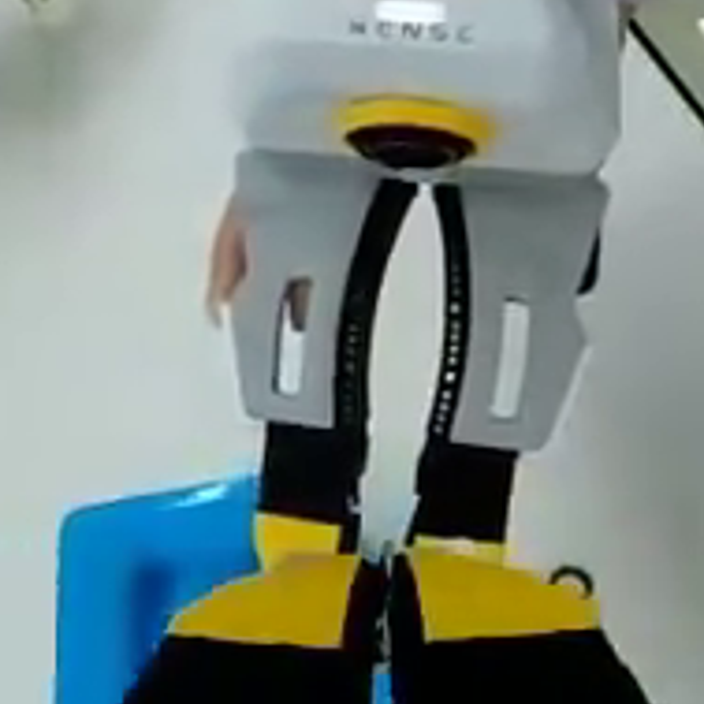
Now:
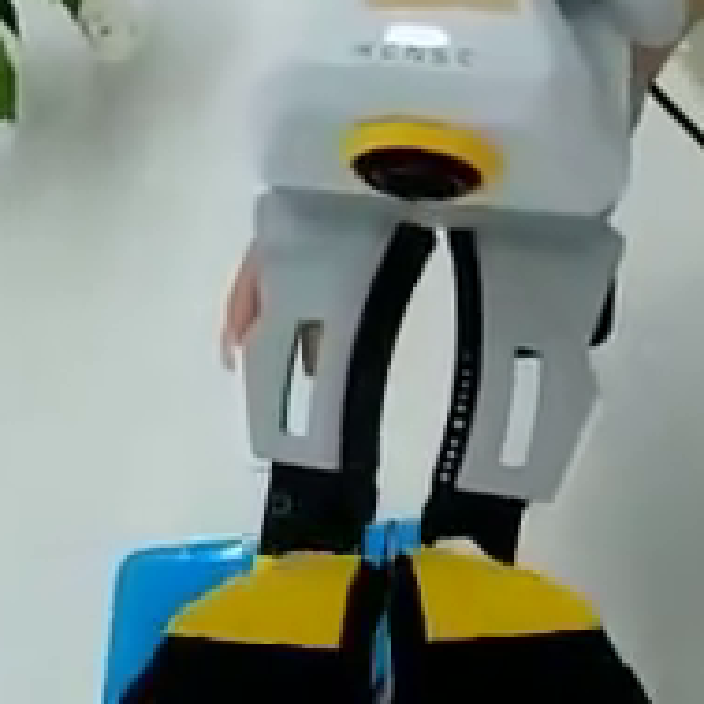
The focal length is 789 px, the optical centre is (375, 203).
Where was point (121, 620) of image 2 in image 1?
[73, 570]
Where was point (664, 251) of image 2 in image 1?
hidden
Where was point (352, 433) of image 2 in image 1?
moved
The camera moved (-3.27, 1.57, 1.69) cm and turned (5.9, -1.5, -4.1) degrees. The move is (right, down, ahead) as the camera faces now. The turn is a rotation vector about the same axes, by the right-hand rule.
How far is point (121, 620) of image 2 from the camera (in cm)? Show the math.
In image 1: (73, 570)
Lens distortion: too large to triangulate
Depth ≈ 23.7 cm
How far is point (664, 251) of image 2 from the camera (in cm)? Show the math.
In image 1: hidden, so can't triangulate
Depth ≈ 41.3 cm
